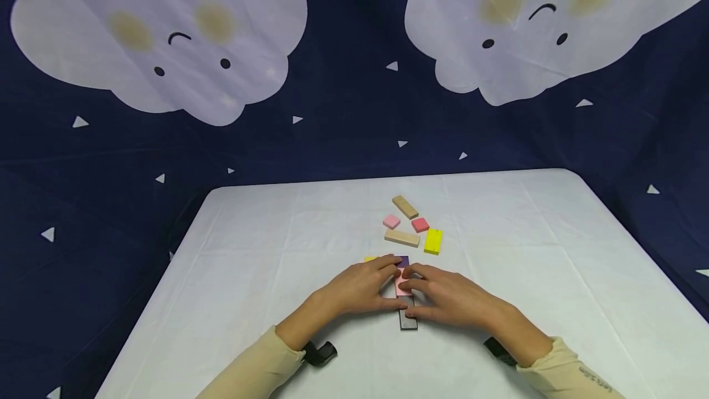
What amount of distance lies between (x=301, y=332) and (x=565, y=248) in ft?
1.78

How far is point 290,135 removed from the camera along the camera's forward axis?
62.6cm

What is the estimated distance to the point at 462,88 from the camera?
0.51 m

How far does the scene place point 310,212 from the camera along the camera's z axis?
2.204ft

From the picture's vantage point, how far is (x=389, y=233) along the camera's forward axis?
0.60m

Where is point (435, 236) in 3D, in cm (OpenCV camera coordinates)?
(18.2, 8.9, 57.2)

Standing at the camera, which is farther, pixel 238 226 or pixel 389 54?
pixel 238 226

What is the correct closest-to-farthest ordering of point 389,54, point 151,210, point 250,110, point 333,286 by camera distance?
point 333,286 → point 389,54 → point 250,110 → point 151,210

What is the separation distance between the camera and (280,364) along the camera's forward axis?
0.36 m

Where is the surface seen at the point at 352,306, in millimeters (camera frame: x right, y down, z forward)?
(0, 194, 427)

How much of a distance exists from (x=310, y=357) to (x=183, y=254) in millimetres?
407

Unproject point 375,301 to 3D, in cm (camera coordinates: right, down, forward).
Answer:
(3.9, 19.0, 44.1)

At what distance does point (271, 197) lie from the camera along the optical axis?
733mm

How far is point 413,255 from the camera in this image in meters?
0.55

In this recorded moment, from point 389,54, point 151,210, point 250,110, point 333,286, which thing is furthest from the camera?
point 151,210

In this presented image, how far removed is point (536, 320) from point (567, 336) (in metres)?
0.05

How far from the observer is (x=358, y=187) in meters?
0.73

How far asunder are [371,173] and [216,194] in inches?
17.66

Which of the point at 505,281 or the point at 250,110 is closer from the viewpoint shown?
the point at 505,281

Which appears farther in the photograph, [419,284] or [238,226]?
[238,226]

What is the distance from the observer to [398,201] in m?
0.66

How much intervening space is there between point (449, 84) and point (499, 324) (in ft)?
1.51

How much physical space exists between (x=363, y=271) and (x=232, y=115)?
0.46m
